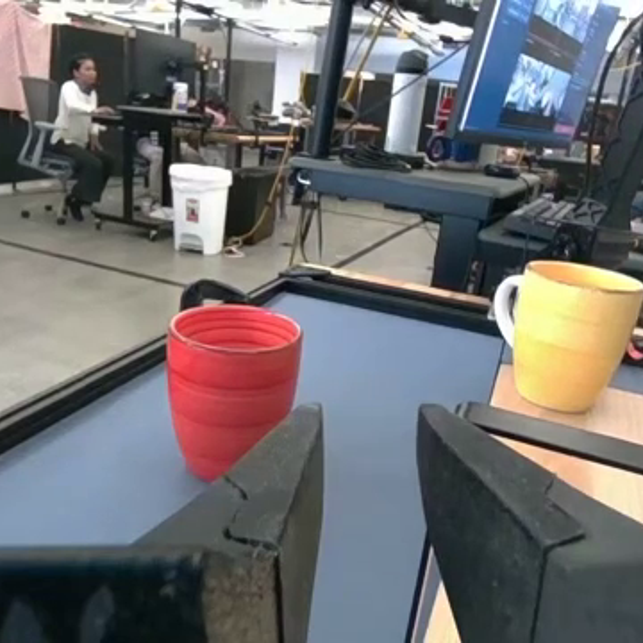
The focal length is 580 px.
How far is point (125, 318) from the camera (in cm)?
260.5
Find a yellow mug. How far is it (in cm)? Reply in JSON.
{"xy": [570, 322], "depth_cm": 42.3}
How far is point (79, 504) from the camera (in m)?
0.36
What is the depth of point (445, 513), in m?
0.09
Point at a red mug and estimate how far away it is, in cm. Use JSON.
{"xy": [213, 392], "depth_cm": 35.9}
